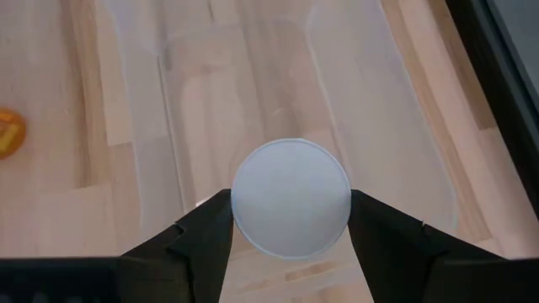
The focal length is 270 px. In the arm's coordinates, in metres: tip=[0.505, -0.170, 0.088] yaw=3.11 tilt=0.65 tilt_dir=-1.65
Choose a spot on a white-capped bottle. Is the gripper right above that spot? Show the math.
White-capped bottle: at (290, 209)
Going straight down, the gripper lands at: (293, 199)
Gap right in the image ≈ -0.002 m
Gap up in the image ≈ -0.004 m
Image right, in the arm's axes = (cos(yaw), sin(yaw)) = (cos(3.11), sin(3.11)) = (-1.000, 0.032)
Image up, in the arm's axes = (-sin(yaw), cos(yaw)) = (-0.032, -1.000)
Move = gap right × image right + gap up × image up = -0.002 × (-1.000, 0.032) + (-0.004) × (-0.032, -1.000) = (0.002, 0.004) m
Target = tip + move = (0.505, -0.170) + (0.002, 0.004) = (0.507, -0.166) m
Distance to move = √(0.002² + 0.004²) = 0.004 m
Lined up (within 0.02 m)? 0.004 < 0.02, so yes
